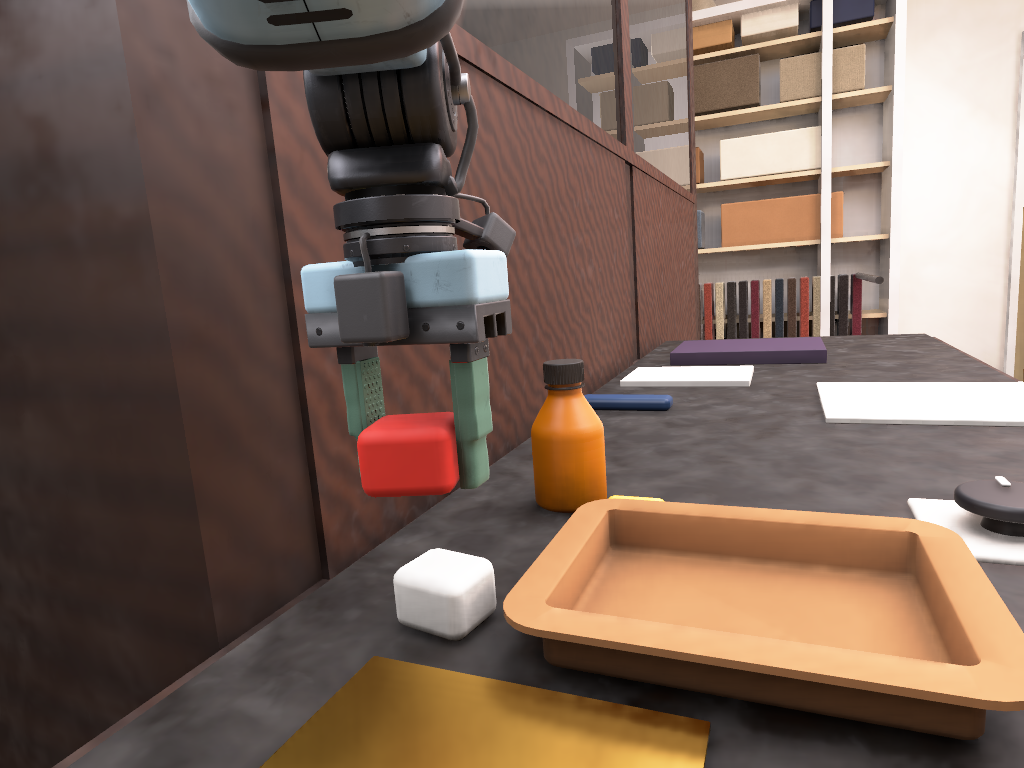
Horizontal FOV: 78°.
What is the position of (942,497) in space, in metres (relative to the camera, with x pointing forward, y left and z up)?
(0.536, -0.363, -0.096)

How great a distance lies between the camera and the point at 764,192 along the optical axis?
4132 mm

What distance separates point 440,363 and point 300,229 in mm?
225

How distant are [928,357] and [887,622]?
1069 millimetres

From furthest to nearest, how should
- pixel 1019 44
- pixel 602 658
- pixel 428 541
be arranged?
pixel 1019 44 → pixel 428 541 → pixel 602 658

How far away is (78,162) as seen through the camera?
37.5 cm

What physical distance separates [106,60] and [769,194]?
14.263 feet

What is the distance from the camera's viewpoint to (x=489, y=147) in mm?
764

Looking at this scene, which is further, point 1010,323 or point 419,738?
point 1010,323

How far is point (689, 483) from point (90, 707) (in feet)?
1.726

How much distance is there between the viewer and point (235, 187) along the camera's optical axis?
16.44 inches

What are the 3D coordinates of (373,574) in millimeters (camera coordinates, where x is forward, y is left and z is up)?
(469, 102, -141)

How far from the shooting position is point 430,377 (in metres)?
0.634

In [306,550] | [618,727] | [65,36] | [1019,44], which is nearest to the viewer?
[618,727]

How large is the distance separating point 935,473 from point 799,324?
3927 millimetres

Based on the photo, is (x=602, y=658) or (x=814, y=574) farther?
(x=814, y=574)

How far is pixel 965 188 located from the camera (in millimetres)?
3819

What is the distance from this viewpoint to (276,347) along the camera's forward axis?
1.479ft

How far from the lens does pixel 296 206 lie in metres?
0.460

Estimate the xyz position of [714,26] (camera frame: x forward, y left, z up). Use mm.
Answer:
(3806, -1212, 2139)

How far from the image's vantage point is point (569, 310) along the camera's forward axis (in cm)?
105.0

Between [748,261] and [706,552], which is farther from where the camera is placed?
[748,261]

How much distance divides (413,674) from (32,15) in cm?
43.2
